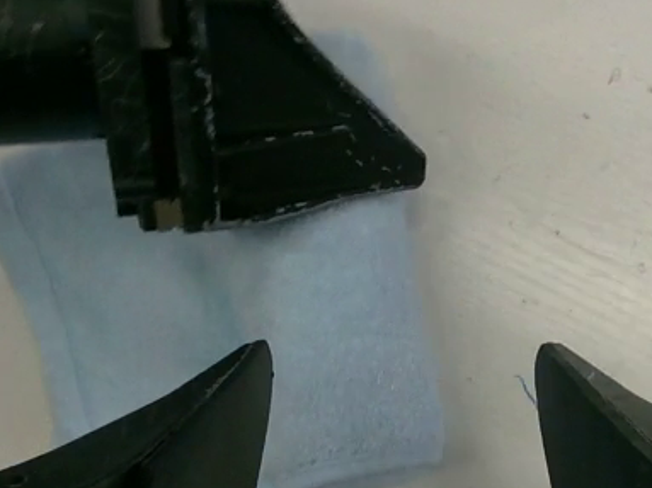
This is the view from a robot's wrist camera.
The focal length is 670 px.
please estimate depth for the spot at pixel <67, 97>
(Unit: centimeters) Format: JSON
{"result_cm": 17.5}
Is it the case that the spot at pixel <143, 480> is closer to the camera than the spot at pixel <424, 133>? Format: JSON
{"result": true}
Depth reading at the spot at pixel <58, 77>? (Unit: centimeters) Format: JSON
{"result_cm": 17.0}
